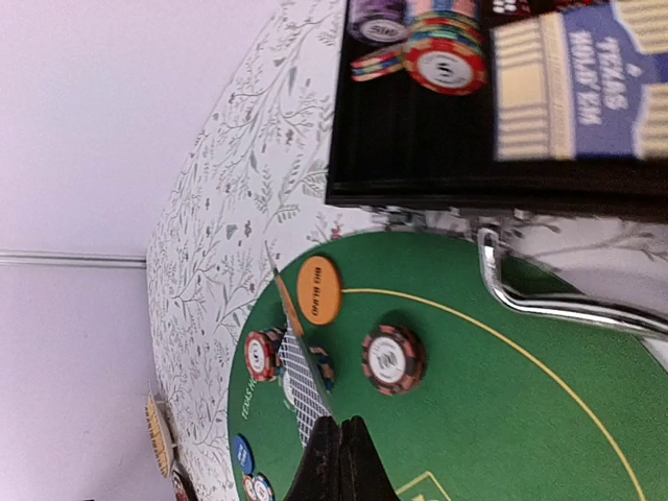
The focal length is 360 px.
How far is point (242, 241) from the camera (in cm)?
36.5
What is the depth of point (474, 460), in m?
0.150
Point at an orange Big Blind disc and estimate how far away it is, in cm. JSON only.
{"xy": [318, 281], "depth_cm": 24.9}
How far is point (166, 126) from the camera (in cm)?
48.6
